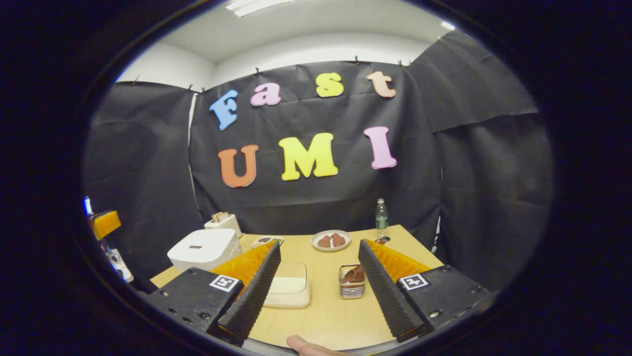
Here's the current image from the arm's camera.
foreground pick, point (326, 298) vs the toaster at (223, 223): point (326, 298)
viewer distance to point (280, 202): 100.2 centimeters
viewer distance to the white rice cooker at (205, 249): 36.5 centimeters
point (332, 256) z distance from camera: 63.0 centimeters
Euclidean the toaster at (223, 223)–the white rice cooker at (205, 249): 43.2 centimeters
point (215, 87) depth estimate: 95.0 centimeters
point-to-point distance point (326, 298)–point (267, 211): 76.3 centimeters
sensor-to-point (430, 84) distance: 70.9 centimeters
